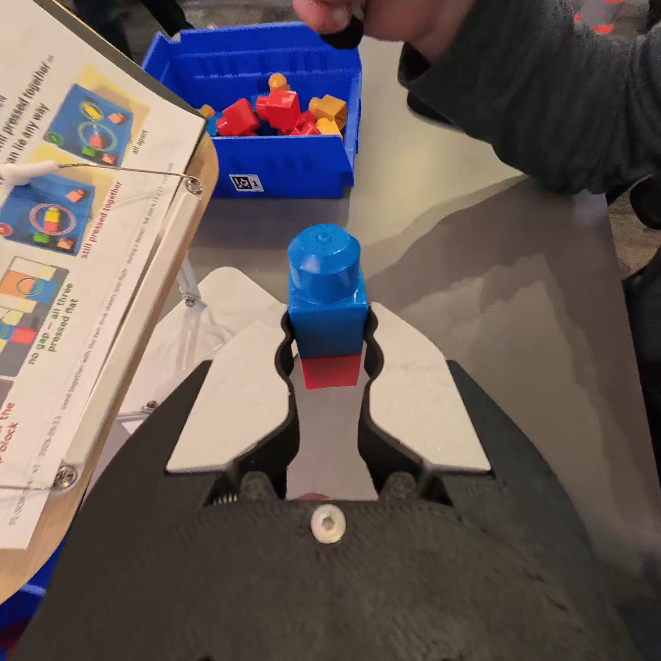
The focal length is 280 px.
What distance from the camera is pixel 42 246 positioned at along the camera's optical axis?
6.09 inches

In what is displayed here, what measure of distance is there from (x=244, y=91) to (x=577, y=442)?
65.3 cm

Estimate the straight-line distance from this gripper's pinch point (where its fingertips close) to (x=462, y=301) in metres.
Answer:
0.26

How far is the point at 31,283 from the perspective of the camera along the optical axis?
15.0 cm

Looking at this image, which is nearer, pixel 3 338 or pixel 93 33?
pixel 3 338

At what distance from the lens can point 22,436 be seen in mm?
137

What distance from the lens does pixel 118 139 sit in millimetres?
183

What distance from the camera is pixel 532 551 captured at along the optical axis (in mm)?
49

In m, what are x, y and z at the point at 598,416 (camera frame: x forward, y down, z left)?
(0.286, 0.089, -0.276)

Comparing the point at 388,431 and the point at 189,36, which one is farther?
the point at 189,36

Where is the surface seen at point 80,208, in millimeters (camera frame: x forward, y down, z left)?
(166, -73, 150)

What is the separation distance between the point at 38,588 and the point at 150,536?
0.853ft

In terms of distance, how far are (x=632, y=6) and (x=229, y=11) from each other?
2470 millimetres

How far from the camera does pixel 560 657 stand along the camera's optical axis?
36mm

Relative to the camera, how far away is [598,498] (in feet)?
0.86

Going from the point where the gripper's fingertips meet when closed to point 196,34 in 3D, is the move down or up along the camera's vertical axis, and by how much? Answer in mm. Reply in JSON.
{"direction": "up", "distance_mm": 407}

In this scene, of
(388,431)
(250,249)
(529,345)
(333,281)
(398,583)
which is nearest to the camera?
(398,583)

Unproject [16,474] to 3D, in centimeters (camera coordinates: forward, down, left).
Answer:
(13.3, 6.9, 15.0)

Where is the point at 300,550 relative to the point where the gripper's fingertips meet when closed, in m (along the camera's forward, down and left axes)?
(-0.097, 0.047, 0.005)

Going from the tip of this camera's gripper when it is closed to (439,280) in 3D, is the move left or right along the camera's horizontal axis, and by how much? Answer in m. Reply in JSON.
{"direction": "right", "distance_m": 0.138}

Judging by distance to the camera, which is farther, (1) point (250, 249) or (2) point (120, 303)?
(1) point (250, 249)

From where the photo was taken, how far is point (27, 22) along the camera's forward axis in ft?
0.52

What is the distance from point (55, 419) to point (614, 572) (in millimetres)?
439

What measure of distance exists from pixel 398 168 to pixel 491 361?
30.3cm

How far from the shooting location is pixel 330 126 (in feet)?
1.34

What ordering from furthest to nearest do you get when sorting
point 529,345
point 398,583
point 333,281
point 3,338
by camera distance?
point 529,345, point 3,338, point 333,281, point 398,583

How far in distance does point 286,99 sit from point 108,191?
33.0cm
